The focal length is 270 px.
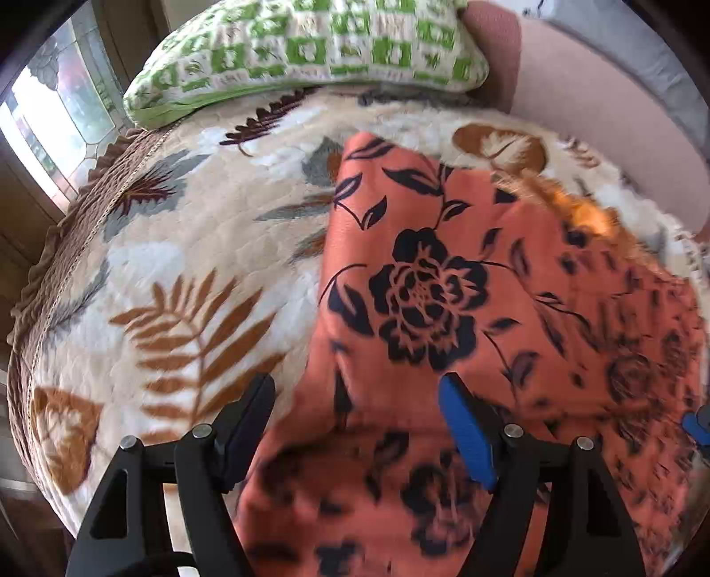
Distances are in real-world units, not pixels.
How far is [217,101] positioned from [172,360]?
0.347 meters

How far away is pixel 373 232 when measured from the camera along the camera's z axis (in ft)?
0.472

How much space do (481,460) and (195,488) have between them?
3.15 inches

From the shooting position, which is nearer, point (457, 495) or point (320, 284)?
point (457, 495)

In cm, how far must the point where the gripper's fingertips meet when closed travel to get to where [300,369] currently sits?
3.0

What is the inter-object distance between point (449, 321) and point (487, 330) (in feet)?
0.075

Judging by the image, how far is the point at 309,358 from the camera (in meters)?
0.129

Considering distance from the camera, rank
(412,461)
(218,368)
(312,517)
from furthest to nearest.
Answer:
(218,368) > (412,461) > (312,517)

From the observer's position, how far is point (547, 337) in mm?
131

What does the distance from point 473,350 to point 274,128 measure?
0.286m

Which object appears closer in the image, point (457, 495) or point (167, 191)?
point (457, 495)

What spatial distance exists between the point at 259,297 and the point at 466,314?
120 millimetres

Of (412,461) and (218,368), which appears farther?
(218,368)

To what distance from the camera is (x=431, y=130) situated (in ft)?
0.773

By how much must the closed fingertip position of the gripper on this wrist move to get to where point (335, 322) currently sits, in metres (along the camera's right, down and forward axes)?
(-0.009, -0.026, 0.001)

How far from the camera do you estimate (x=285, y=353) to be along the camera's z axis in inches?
5.67

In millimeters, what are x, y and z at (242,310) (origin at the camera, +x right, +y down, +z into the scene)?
(-66, 3, 154)

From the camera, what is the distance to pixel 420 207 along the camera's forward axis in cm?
15.1

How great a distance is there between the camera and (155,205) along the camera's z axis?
0.204m

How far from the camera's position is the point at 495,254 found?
0.153 m

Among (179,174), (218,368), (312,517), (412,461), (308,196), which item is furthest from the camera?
(179,174)

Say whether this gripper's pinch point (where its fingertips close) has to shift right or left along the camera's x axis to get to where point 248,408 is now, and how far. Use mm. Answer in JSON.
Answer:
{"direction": "left", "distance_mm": 36}

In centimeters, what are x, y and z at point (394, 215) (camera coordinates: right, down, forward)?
(2.3, -5.0, 14.7)

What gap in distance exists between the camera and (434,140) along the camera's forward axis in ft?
0.754

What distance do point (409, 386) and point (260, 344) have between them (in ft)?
0.273

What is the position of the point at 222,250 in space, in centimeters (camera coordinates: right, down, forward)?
(-9.3, -3.8, 17.3)

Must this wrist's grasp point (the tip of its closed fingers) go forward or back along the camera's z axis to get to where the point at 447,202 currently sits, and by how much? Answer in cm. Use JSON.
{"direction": "forward", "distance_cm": 2.5}
